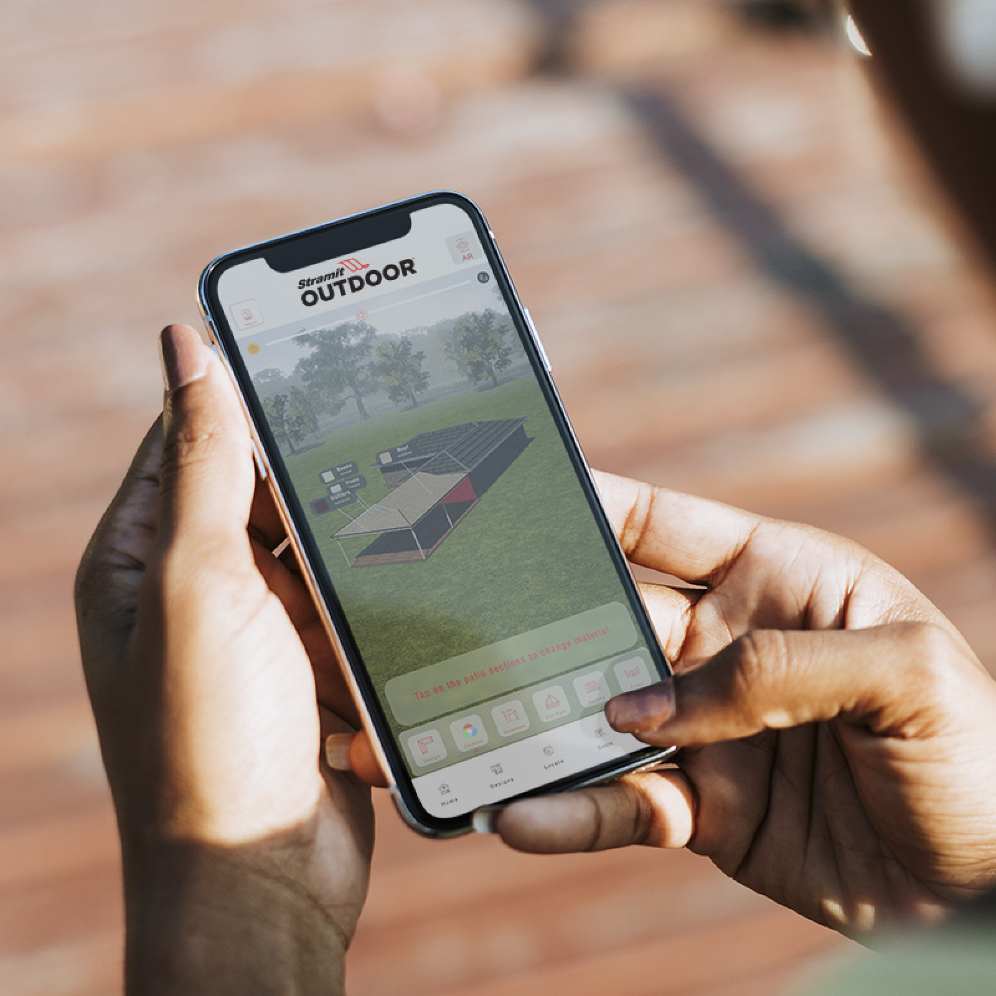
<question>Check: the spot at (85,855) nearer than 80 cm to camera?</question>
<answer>yep</answer>
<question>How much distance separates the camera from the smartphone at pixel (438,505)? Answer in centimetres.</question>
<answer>32.1 cm</answer>
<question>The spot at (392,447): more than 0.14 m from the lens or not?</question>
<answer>yep</answer>
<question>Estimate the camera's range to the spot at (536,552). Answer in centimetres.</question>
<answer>32.0 cm</answer>
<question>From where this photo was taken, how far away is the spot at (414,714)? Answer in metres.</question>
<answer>0.307 m</answer>
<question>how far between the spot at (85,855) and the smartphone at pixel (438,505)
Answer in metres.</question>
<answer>0.163 m</answer>
